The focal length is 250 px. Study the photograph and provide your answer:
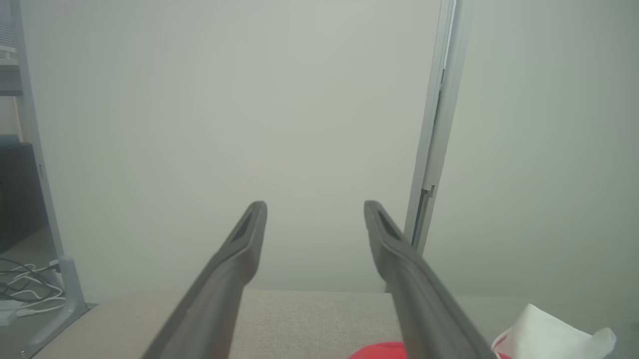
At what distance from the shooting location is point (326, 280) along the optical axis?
2.291 ft

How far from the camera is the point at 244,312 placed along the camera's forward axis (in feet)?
1.187

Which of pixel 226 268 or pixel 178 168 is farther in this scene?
pixel 178 168

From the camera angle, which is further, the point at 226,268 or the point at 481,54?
the point at 481,54

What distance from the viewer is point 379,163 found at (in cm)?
63.3

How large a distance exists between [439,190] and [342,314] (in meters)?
0.437

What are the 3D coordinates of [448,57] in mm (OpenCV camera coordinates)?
(310, -279, 585)

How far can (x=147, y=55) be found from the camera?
555mm

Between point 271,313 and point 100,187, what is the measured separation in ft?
1.906

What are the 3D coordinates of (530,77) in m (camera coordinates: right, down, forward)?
(0.529, -0.241, 0.597)

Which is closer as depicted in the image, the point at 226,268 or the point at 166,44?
the point at 226,268

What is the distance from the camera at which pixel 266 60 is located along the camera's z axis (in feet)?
1.862

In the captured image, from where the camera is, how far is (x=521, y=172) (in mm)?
649

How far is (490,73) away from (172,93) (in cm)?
76.5

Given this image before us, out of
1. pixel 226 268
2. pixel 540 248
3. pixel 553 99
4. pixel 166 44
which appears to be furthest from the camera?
pixel 540 248

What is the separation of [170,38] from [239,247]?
2.137 ft

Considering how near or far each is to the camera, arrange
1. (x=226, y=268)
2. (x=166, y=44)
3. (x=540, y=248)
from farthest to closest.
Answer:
(x=540, y=248) > (x=166, y=44) > (x=226, y=268)

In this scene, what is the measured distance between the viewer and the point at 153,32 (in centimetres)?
54.3

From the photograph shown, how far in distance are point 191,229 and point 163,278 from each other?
0.580 feet

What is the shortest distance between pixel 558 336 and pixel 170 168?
73.8cm

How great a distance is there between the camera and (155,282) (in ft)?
2.234

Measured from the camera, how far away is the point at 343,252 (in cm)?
68.1

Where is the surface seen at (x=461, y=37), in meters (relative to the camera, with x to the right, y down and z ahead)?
(0.335, -0.320, 0.569)
